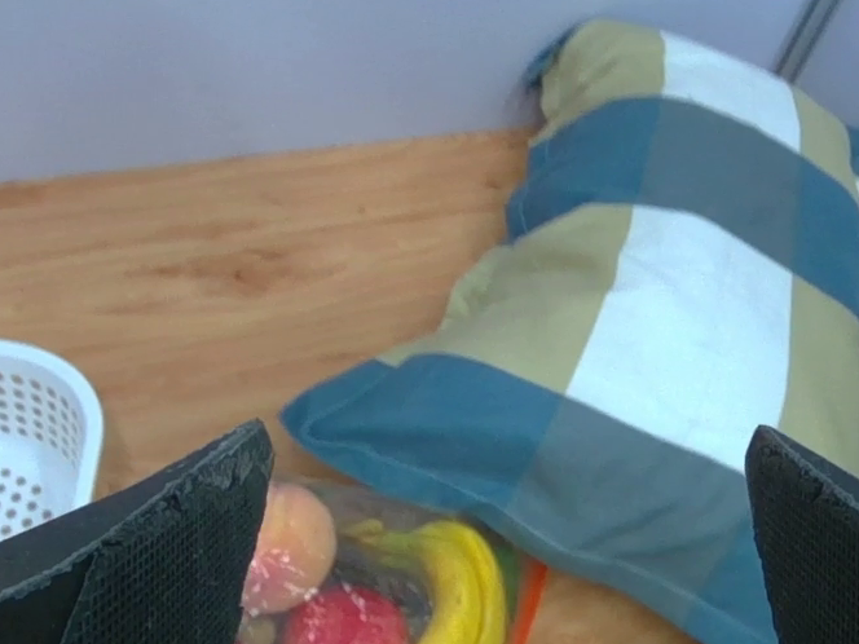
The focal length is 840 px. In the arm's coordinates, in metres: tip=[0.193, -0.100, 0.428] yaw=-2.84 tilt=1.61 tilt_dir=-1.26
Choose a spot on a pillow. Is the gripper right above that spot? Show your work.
Pillow: pixel (651, 327)
Spot straight below the gripper: below the image
Offset right in the image ≈ 0.154 m
Offset up in the image ≈ 0.294 m
Image right, in the arm's axes = (cos(yaw), sin(yaw)) = (cos(-2.84), sin(-2.84)) = (-0.955, -0.297)
Image up, in the arm's axes = (-sin(yaw), cos(yaw)) = (0.297, -0.955)
Move = offset right × image right + offset up × image up = 0.154 × (-0.955, -0.297) + 0.294 × (0.297, -0.955) = (-0.060, -0.327) m
Goal = tip + move = (0.193, -0.100) + (-0.060, -0.327) = (0.133, -0.427) m
Length of the move = √((-0.060)² + (-0.327)²) = 0.332 m
Lined up (within 0.02 m)? 0.332 ≥ 0.02, so no
